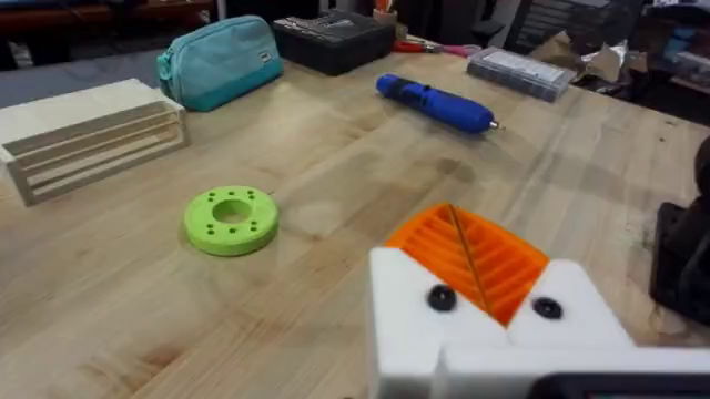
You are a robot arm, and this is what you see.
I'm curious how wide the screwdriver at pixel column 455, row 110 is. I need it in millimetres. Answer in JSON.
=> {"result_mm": 43}
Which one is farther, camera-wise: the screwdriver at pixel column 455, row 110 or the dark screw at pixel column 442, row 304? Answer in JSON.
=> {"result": "screwdriver"}
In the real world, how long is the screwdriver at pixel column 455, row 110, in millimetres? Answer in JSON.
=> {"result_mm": 210}
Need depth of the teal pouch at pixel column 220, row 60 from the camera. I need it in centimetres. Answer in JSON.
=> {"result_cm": 59.6}
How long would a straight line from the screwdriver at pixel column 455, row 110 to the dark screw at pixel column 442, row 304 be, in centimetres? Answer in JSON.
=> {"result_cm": 54.8}
